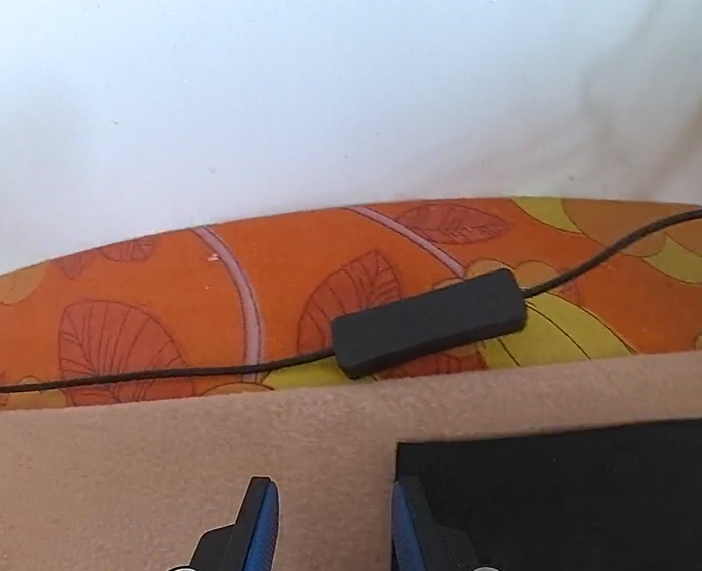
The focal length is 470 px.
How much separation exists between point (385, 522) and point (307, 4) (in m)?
0.179

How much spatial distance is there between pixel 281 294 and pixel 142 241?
9.4cm

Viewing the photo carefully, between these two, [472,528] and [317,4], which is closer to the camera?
[472,528]

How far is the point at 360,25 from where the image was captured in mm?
159

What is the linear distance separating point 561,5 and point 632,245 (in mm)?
116

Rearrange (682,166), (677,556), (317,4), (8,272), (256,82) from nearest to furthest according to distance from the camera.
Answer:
(677,556) < (317,4) < (256,82) < (682,166) < (8,272)

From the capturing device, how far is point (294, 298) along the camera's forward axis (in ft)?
0.631

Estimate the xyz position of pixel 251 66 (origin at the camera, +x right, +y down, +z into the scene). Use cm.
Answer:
(-3.8, -8.9, 17.0)

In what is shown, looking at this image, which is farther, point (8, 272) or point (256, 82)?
point (8, 272)

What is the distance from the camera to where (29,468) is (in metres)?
0.147

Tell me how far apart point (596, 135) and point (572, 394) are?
0.125 meters

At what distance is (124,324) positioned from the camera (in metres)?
0.195

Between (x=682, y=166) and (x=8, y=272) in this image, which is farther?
(x=8, y=272)

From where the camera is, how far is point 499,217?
214mm

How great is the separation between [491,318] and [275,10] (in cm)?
13.6

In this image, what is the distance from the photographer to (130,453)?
0.490ft

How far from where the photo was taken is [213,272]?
0.209 metres

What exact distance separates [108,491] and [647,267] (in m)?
0.246

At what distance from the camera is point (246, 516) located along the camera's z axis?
0.094m

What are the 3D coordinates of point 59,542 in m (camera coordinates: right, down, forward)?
(-0.107, 0.088, 0.127)

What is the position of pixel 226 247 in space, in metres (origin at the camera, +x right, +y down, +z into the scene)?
(-0.059, -0.019, 0.219)

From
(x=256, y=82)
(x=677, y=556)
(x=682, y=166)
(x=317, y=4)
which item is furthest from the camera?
(x=682, y=166)

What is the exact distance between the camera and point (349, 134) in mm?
198
